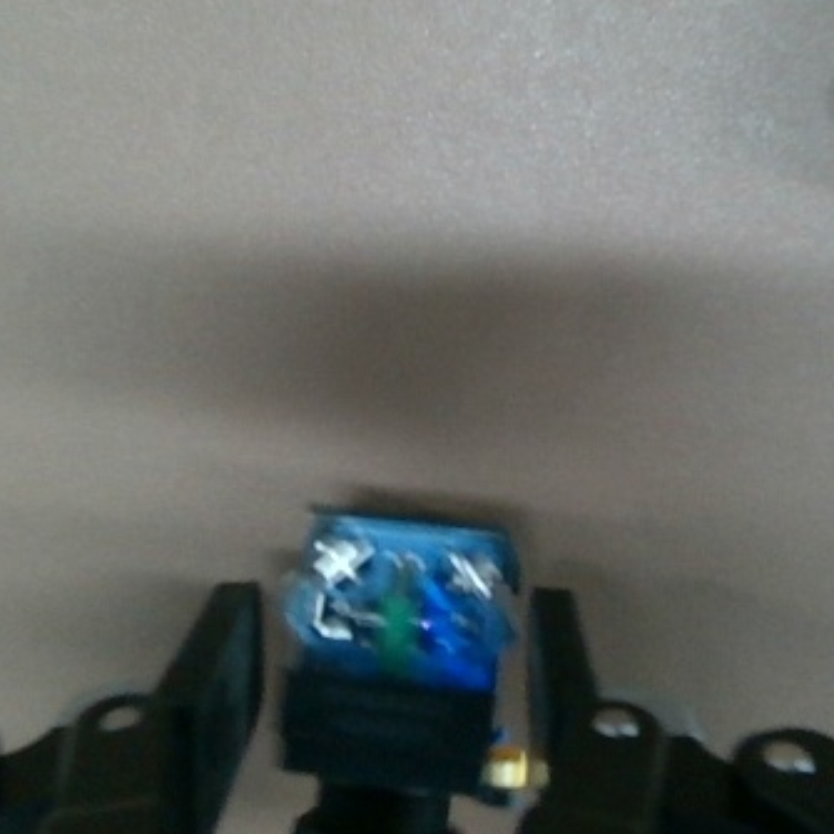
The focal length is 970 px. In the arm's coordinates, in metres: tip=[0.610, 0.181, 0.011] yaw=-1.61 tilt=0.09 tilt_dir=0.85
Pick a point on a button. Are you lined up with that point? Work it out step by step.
Button: pixel (397, 636)
Going straight down, the gripper lands at: (398, 643)
Error right in the image ≈ 0.001 m
Error up in the image ≈ 0.004 m
Image right, in the arm's axes = (cos(yaw), sin(yaw)) = (cos(-1.61), sin(-1.61)) = (-0.039, -0.999)
Image up, in the arm's axes = (-sin(yaw), cos(yaw)) = (0.999, -0.039)
Move = error right × image right + error up × image up = 0.001 × (-0.039, -0.999) + 0.004 × (0.999, -0.039) = (0.004, -0.001) m
Target = tip + move = (0.610, 0.181) + (0.004, -0.001) = (0.614, 0.180) m
Distance to move = √(0.004² + (-0.001)²) = 0.004 m
Lined up (within 0.02 m)? 0.004 < 0.02, so yes
